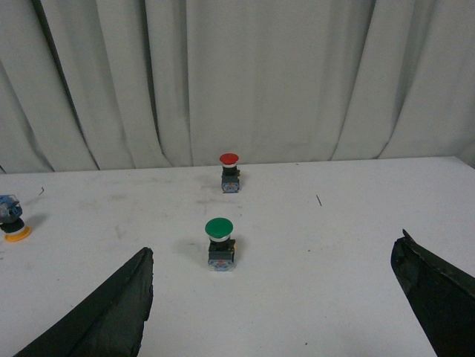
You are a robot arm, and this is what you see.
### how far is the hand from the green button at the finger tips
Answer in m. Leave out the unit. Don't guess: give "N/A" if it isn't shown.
0.305

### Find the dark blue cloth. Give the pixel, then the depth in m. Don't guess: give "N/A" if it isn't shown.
N/A

